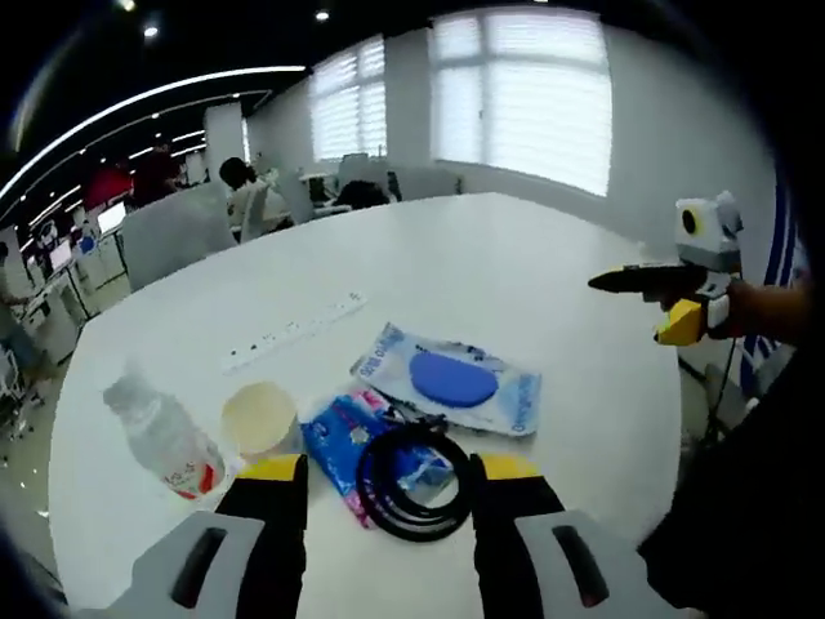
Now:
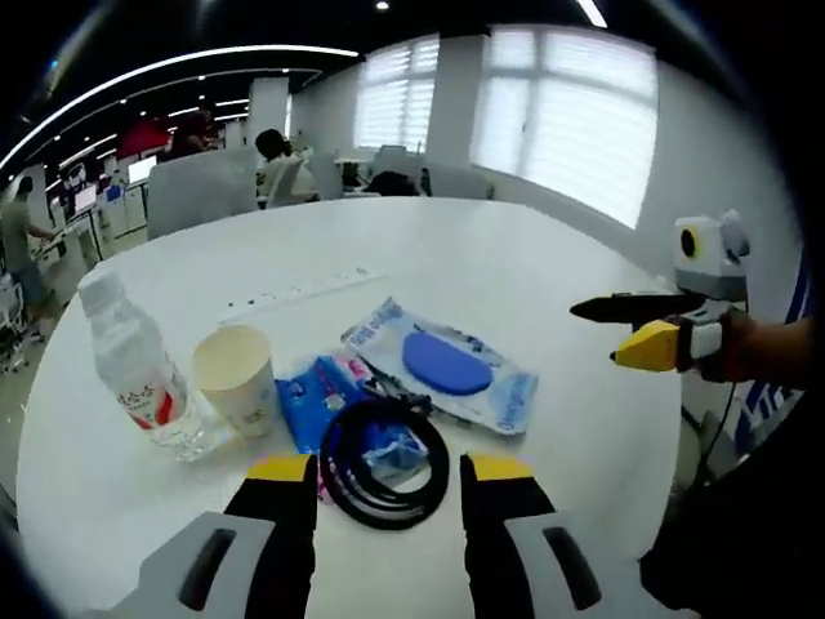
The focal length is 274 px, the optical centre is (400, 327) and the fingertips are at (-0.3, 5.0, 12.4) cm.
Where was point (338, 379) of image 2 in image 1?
[358, 415]
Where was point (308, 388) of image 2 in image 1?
[331, 427]
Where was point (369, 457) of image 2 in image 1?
[403, 481]
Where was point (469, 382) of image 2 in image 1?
[477, 392]
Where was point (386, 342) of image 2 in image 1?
[393, 368]
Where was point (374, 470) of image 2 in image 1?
[409, 492]
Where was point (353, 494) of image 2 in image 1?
[392, 515]
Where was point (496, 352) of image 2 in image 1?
[498, 358]
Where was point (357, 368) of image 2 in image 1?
[372, 398]
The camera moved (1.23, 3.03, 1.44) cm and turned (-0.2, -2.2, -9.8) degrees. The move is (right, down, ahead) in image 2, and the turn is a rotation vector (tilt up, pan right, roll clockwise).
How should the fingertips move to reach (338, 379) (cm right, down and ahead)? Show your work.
Match in image 1: (358, 415)
Lens distortion: small
With the camera's turn undone = (358, 415) rotated by (0.2, 2.2, 9.8) degrees = (355, 406)
Parallax in y = 406 - 379 = 27 px
Pixels from centre = 406 - 327 = 79 px
Depth = (focal length * move down - pixels from centre * move ahead) / parallax = (274 * 3.03 - 79 * 1.44) / 27 = (830.22 - 113.76) / 27 = 716.46 / 27 = 26.5 cm
Right of the camera ≈ -6.2 cm
Down from the camera ≈ 5.2 cm
Offset = (right, down, depth) - fingertips = (-6.2, 5.2, 26.5) - (-0.3, 5.0, 12.4) = (-5.9, 0.2, 14.1) cm
Is that point where the fingertips would close? no
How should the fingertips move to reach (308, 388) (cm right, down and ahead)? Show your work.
Match in image 1: (331, 427)
Lens distortion: too large to triangulate
Estimated depth ≈ 25.5 cm
Right of the camera ≈ -9.0 cm
Down from the camera ≈ 6.0 cm
Offset = (right, down, depth) - fingertips = (-9.0, 6.0, 25.5) - (-0.3, 5.0, 12.4) = (-8.7, 1.0, 13.1) cm
Is that point where the fingertips would close? no
